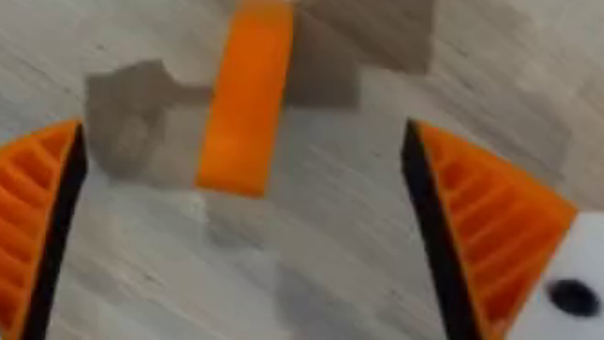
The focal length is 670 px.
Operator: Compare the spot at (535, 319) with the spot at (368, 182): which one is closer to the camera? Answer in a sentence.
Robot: The spot at (535, 319) is closest.
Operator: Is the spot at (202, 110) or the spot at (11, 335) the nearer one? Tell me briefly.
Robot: Looks like the spot at (11, 335).
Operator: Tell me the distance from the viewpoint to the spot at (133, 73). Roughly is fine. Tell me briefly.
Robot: Approximately 0.26 metres.
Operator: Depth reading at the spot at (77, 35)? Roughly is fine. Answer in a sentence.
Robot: Its depth is about 0.25 metres.
